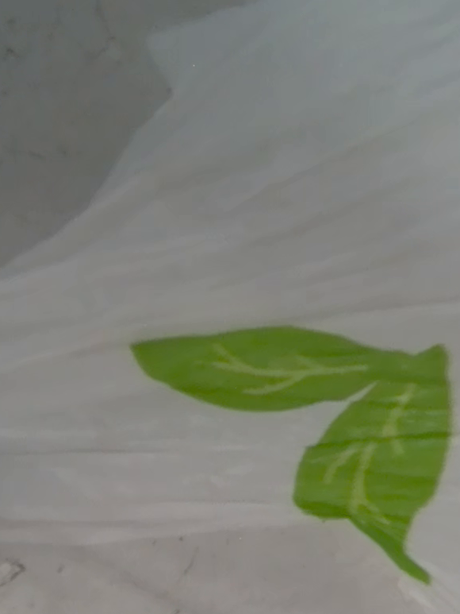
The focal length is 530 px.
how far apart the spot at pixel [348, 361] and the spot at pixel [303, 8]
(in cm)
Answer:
7.1
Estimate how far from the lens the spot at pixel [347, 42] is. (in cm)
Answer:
12.4
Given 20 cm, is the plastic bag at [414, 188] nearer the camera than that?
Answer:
Yep.
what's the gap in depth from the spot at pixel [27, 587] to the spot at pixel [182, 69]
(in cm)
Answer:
3.1
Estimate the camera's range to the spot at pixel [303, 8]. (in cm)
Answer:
12.6
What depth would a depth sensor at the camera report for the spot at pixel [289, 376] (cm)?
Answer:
10.4
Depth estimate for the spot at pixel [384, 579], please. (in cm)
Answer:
9.6
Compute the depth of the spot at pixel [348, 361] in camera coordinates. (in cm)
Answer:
10.5
